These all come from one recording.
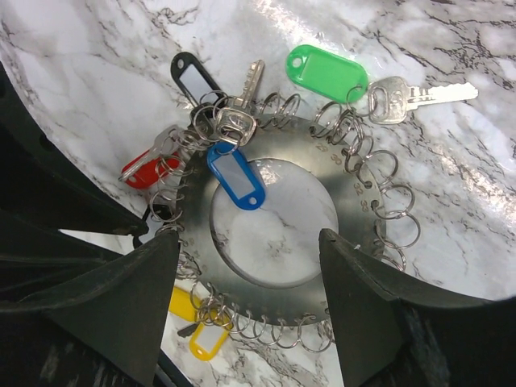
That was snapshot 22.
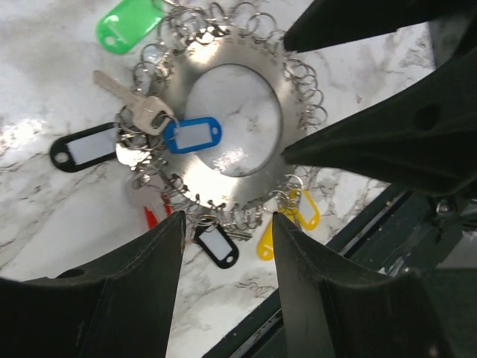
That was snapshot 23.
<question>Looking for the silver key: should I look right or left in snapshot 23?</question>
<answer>left</answer>
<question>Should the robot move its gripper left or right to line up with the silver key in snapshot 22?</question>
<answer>right</answer>
